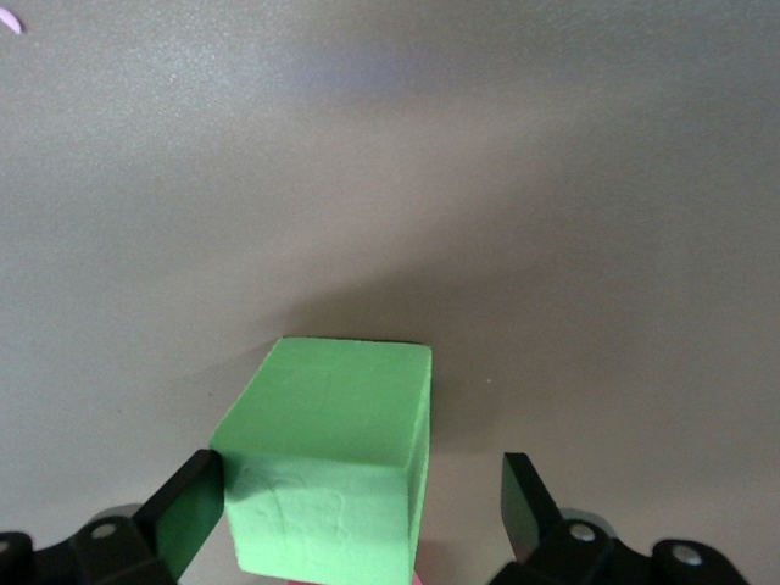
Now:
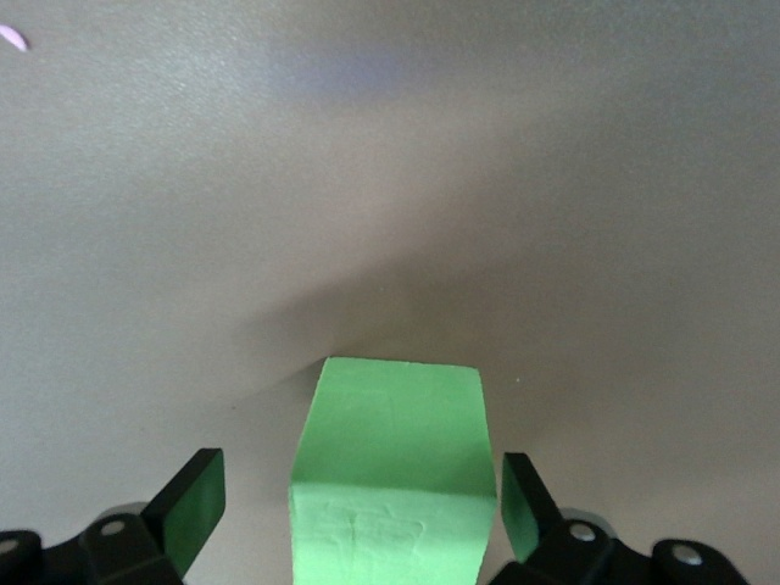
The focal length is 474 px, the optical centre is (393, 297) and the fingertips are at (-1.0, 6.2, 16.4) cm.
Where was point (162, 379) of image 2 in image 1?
[140, 362]
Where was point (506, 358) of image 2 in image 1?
[479, 358]
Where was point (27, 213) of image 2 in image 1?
[14, 192]
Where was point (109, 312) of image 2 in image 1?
[91, 294]
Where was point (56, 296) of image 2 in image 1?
[40, 275]
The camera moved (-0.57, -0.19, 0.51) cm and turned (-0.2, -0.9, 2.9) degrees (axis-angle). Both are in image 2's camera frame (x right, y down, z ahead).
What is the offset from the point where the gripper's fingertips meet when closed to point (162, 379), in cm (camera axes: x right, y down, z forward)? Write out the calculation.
Same point in image 1: (140, 362)
Lens distortion: small
Without the rotation = (140, 362) rotated by (0.2, 0.9, -2.9) degrees = (153, 372)
Disparity in x = 153 − 162 = -9 px, too small to triangulate
Estimated depth ≈ 18.4 cm
Right of the camera = (x − centre x) × depth / focal length = (162 − 393) × 18.4 / 474 = -9.0 cm
Down from the camera = (y − centre y) × depth / focal length = (379 − 297) × 18.4 / 474 = 3.2 cm
Offset = (right, down, depth) − fingertips = (-9.0, 3.2, 18.4) − (-1.0, 6.2, 16.4) = (-8.0, -3.0, 2.0) cm
Between the fingers? no
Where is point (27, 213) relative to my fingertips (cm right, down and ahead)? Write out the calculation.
Same point in image 1: (14, 192)
Lens distortion: small
Without the rotation = (14, 192) rotated by (0.2, 0.9, -2.9) degrees = (21, 210)
Disparity in x = 21 − 27 = -6 px, too small to triangulate
Estimated depth ≈ 15.2 cm
Right of the camera ≈ -11.9 cm
Down from the camera ≈ -2.7 cm
Offset = (right, down, depth) − fingertips = (-11.9, -2.7, 15.2) − (-1.0, 6.2, 16.4) = (-10.9, -8.9, -1.2) cm
Between the fingers? no
